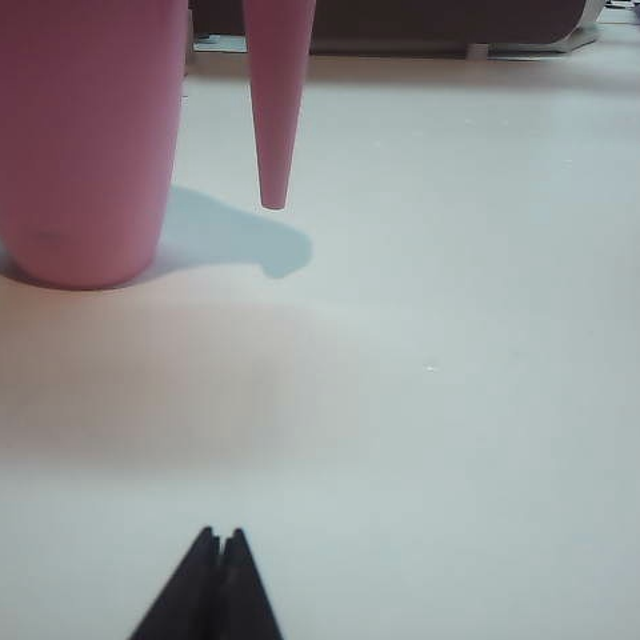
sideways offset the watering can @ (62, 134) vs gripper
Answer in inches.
left 3.4 in
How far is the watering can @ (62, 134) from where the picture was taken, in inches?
around 10.0 in
